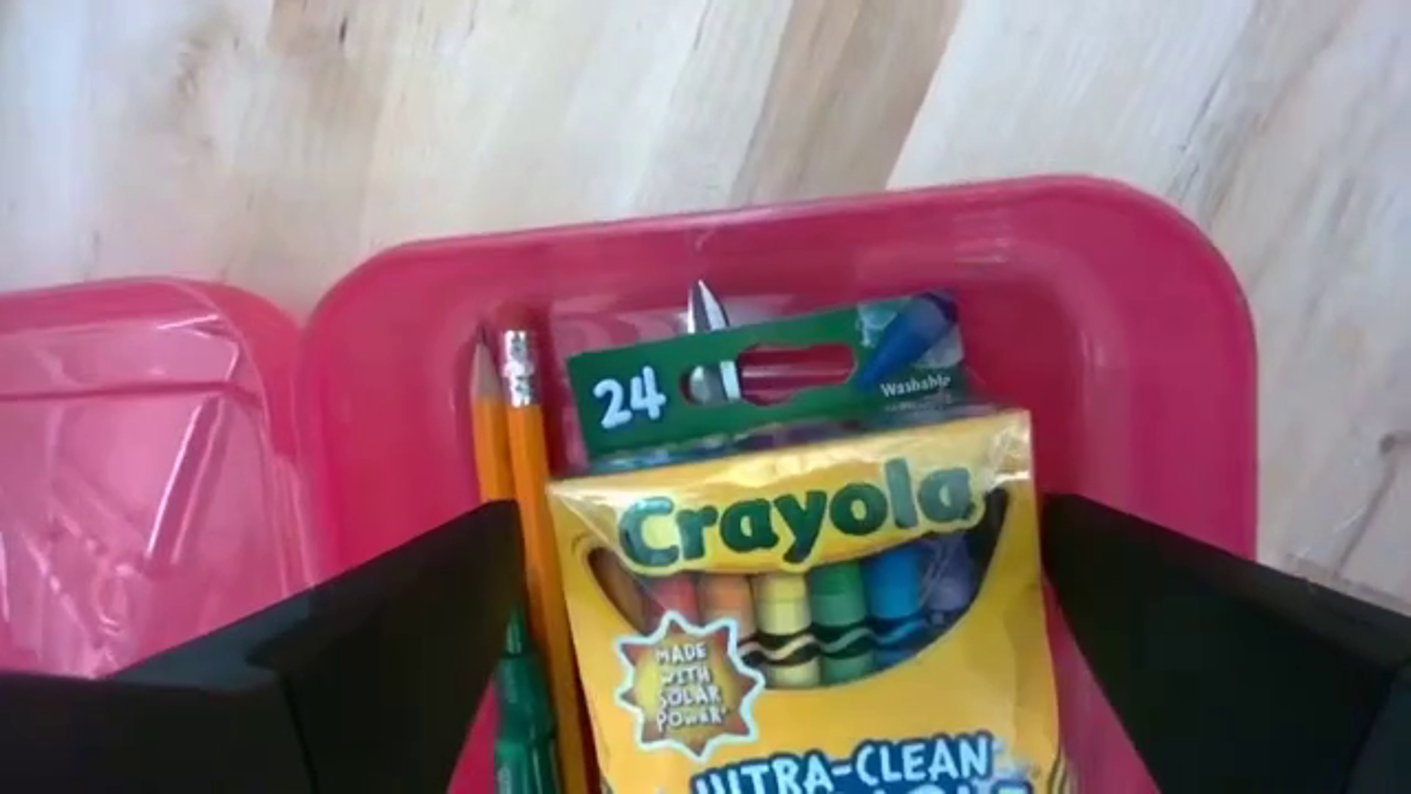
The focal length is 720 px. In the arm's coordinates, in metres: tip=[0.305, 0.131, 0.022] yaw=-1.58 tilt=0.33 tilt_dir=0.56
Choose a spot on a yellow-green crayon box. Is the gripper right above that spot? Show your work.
Yellow-green crayon box: at (801, 581)
Spot straight below the gripper: (778, 529)
Gap right in the picture: about 0.004 m
Gap up in the picture: about -0.005 m
Picture right, in the arm's axes = (cos(yaw), sin(yaw)) = (cos(-1.58), sin(-1.58)) = (-0.009, -1.000)
Picture up, in the arm's axes = (-sin(yaw), cos(yaw)) = (1.000, -0.009)
Move = gap right * picture right + gap up * picture up = 0.004 * (-0.009, -1.000) + (-0.005) * (1.000, -0.009) = (-0.005, -0.004) m
Target = tip + move = (0.305, 0.131) + (-0.005, -0.004) = (0.300, 0.127) m
Distance to move = sqrt((-0.005)^2 + (-0.004)^2) = 0.006 m
Lined up (within 0.02 m)? 0.006 < 0.02, so yes
